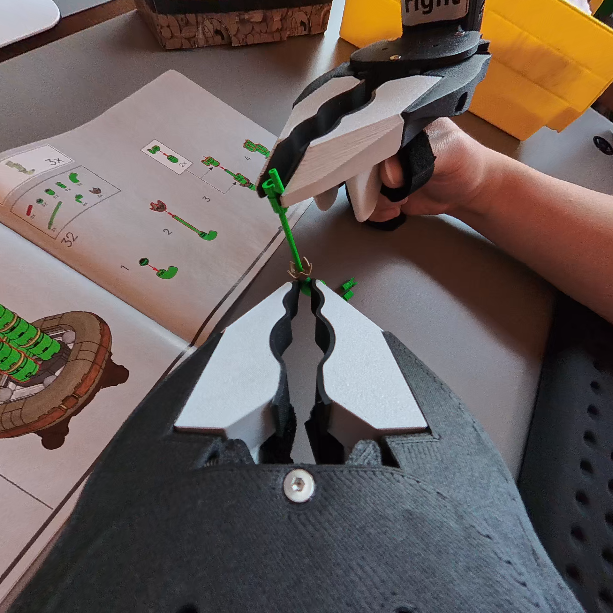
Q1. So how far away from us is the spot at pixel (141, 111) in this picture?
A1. Somewhere near 21.5 centimetres.

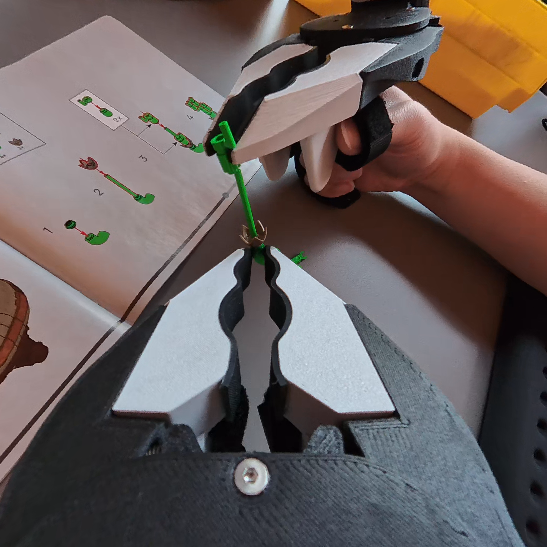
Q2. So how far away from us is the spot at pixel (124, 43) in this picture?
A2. Somewhere near 23.0 centimetres.

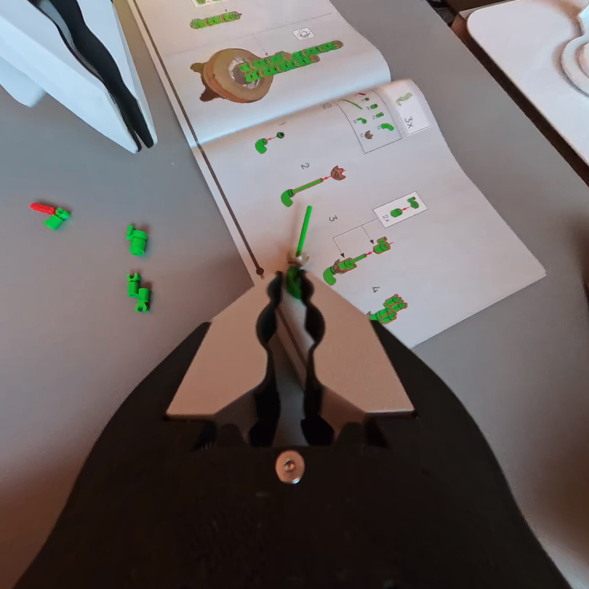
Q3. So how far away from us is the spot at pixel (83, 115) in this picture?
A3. Somewhere near 12.1 centimetres.

